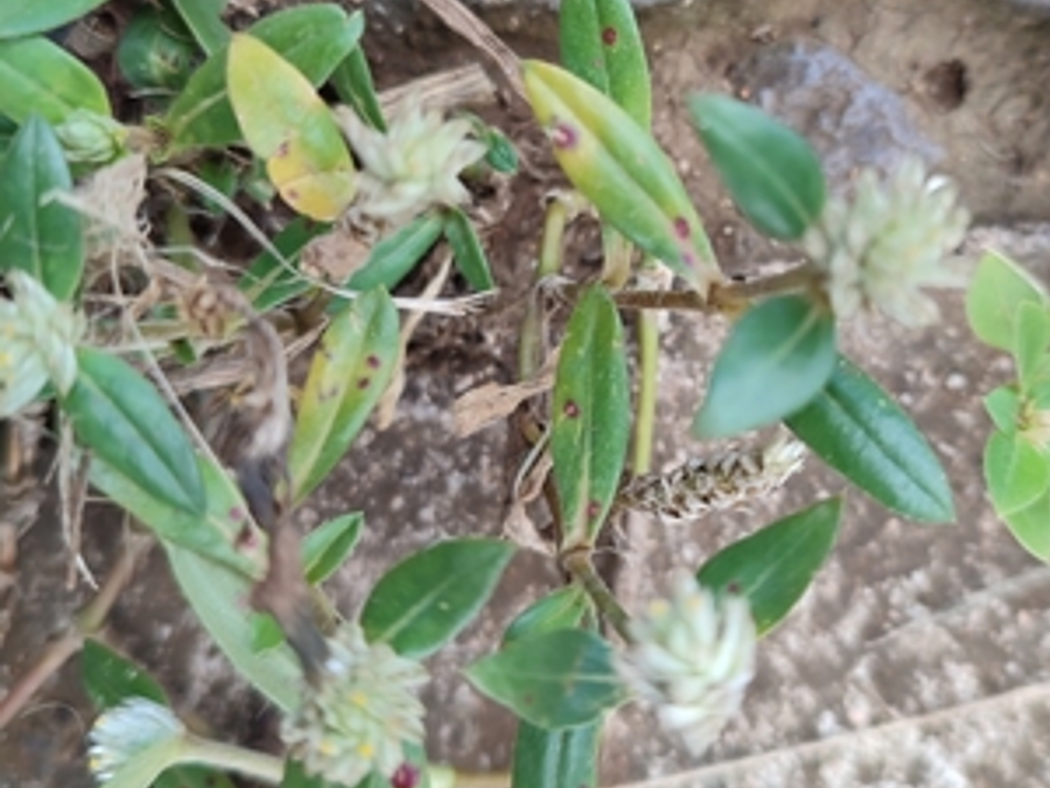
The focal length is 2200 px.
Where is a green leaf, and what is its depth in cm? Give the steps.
Position in the image: (589, 418)
Endpoints: (582, 544), (596, 288)
Apparent span = √((596 - 582)² + (544 - 288)²) = 256 px
Real span ≈ 3.5 cm
Distance = focal length × real span / apparent span = 2200 × 3.5 / 256 = 30.1 cm
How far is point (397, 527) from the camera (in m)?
0.352
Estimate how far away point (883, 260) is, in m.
0.237
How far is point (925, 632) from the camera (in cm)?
35.9
